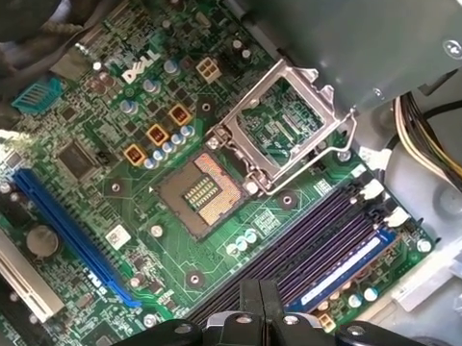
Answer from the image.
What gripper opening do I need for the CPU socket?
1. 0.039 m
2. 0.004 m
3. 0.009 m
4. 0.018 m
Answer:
1
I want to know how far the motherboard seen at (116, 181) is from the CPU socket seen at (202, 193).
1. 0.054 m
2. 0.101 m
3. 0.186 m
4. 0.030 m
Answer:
1
